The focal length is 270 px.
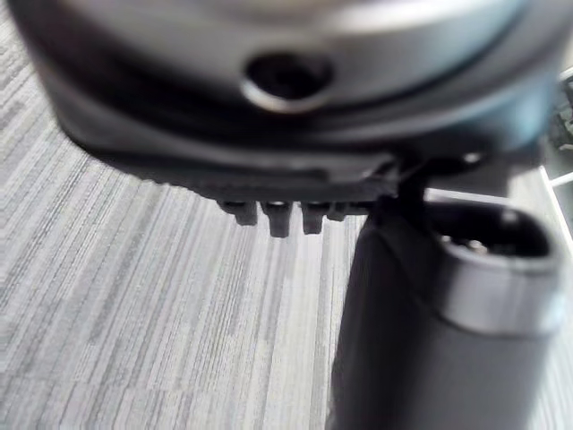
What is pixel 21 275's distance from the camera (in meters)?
0.376

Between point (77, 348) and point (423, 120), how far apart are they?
1.706 ft

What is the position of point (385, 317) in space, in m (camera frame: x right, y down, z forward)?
(0.016, 0.016, 0.049)

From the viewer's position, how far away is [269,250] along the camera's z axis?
0.596 meters

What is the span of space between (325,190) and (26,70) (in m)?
0.650

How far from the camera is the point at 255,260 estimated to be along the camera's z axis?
0.573 m

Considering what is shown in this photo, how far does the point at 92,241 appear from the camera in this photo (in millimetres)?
430

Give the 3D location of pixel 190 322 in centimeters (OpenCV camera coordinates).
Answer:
(-19.0, 15.9, 47.5)

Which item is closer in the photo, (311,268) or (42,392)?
(42,392)

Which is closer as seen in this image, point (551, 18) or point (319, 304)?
point (551, 18)

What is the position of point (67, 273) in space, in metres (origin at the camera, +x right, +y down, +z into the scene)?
(-0.348, 0.062, 0.404)

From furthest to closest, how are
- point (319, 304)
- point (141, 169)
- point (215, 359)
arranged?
point (319, 304) > point (215, 359) > point (141, 169)

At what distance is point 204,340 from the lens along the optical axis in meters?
0.480

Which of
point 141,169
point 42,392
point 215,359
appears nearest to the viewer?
point 141,169

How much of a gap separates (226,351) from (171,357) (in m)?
0.092

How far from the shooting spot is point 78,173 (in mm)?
443

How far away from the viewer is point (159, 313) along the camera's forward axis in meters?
0.455

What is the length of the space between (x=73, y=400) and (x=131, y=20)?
517 millimetres

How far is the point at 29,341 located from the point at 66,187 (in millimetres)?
231

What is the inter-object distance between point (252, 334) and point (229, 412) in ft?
0.428

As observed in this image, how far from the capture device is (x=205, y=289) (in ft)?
1.651

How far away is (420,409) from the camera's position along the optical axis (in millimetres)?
45

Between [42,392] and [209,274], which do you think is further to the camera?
[209,274]
